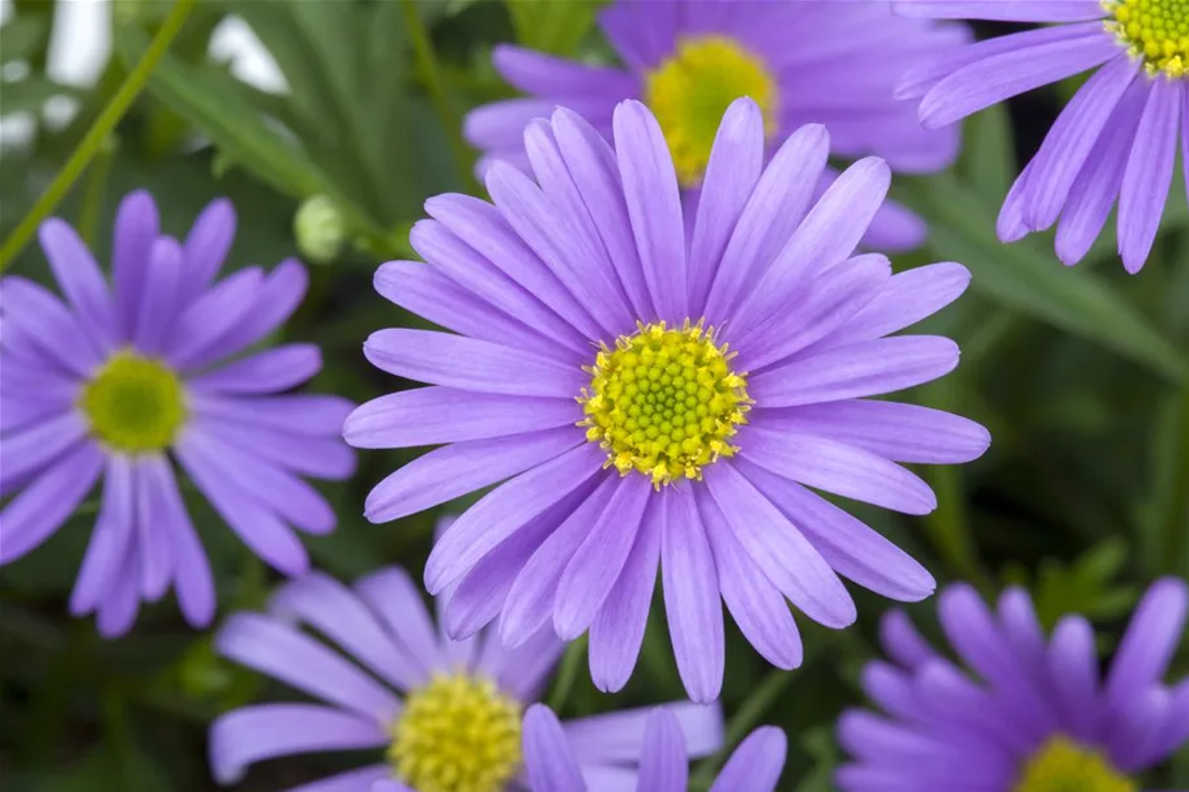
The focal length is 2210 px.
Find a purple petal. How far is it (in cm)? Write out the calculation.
Position in the image: (453, 416)
Edges: (343, 424), (581, 409)
Span in pixels = √((581 - 343)² + (424 - 409)²) = 238 px
Physical span ≈ 1.1 cm
Distance from the camera = focal length × physical span / span in pixels = 2210 × 1.1 / 238 = 10.2 cm
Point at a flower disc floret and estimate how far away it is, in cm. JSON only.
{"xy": [664, 402], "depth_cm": 11.3}
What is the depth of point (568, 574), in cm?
10.4
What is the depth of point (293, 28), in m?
0.138
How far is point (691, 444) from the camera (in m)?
0.111
